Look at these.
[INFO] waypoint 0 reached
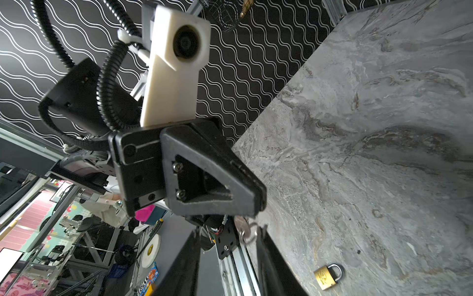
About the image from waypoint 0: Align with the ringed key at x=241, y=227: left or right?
right
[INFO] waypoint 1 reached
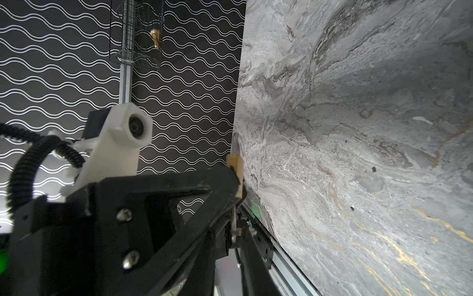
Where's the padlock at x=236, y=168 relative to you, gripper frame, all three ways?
0.6 cm to the right, then 3.1 cm up, then 2.0 cm forward
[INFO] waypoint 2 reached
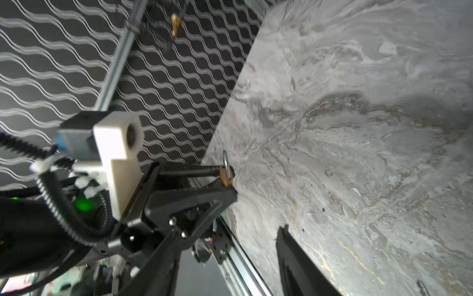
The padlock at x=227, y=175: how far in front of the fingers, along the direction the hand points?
~7.3 cm
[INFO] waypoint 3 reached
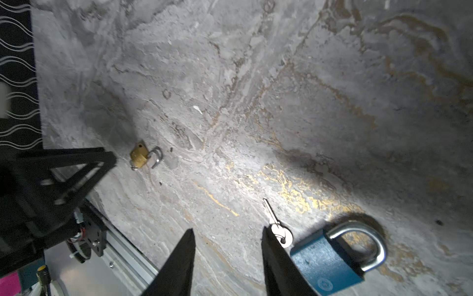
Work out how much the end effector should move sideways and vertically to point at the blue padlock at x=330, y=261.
7.6 cm to the right, then 3.9 cm down
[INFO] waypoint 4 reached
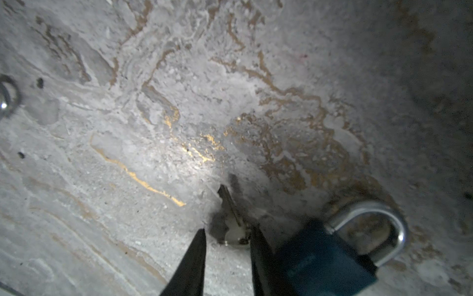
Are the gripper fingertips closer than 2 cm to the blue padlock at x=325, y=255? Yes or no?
no
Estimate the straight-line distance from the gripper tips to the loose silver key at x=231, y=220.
~1.0 cm
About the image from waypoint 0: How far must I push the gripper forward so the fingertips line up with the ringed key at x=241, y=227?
~23.8 cm
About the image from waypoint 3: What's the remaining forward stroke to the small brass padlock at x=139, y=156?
~13.4 cm
